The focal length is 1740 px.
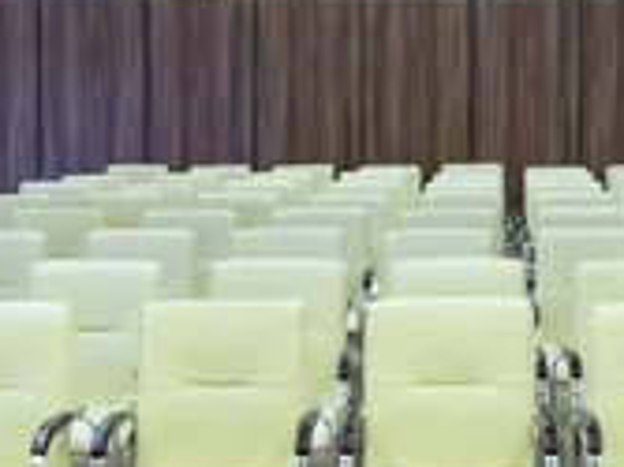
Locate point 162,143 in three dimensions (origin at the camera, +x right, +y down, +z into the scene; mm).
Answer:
(-1319, -791, 15726)

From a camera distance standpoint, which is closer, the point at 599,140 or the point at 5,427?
the point at 5,427

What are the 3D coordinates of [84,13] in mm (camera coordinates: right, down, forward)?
(-1982, -1923, 15610)

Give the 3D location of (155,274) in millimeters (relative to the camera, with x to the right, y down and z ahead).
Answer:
(-562, 151, 6331)

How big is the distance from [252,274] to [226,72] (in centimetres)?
956

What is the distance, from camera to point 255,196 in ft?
32.4

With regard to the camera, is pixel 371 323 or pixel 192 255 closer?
pixel 371 323

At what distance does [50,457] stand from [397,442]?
991 millimetres

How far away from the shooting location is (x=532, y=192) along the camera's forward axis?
1102cm

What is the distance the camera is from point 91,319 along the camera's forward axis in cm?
628

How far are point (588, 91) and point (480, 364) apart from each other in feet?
35.2

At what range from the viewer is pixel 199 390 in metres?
5.10

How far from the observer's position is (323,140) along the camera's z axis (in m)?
15.7

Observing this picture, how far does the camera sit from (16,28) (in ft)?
51.3

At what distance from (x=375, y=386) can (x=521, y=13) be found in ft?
35.3

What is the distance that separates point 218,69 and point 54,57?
144cm

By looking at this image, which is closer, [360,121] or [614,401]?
[614,401]

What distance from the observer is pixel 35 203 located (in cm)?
1022

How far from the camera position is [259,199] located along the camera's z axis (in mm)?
9672

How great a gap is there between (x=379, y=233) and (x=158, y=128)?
6.69 m

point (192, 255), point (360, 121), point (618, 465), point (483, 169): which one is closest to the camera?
point (618, 465)

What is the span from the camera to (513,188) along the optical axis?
15.5m

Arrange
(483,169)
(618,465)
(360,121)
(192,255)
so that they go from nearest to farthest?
(618,465) < (192,255) < (483,169) < (360,121)
